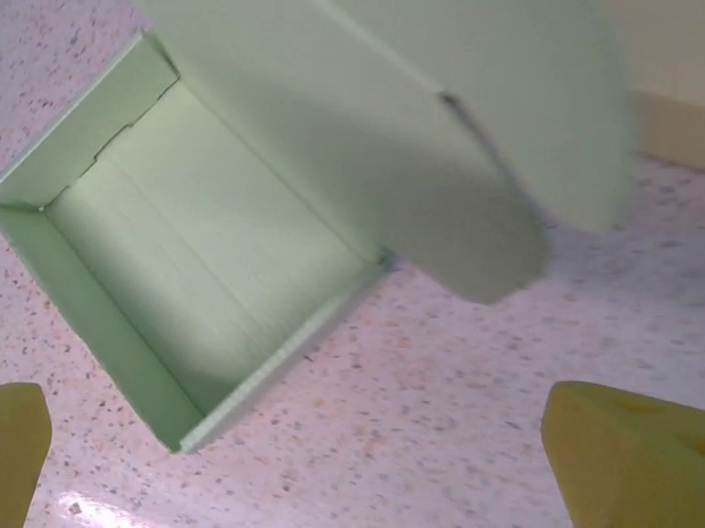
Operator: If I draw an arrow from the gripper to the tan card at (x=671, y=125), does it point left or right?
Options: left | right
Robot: right
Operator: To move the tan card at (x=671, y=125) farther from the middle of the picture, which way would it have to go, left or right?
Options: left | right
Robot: right
